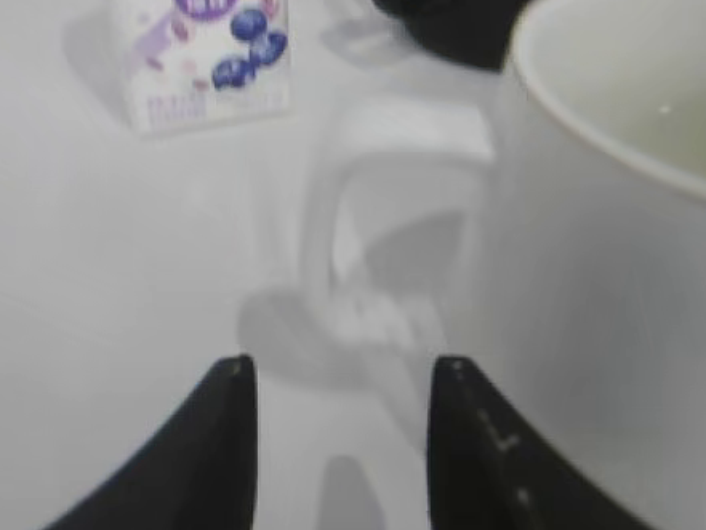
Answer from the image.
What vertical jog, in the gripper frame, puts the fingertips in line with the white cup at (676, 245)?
A correction of 3.7cm up.
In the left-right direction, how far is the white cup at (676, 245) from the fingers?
Approximately 4.0cm right.
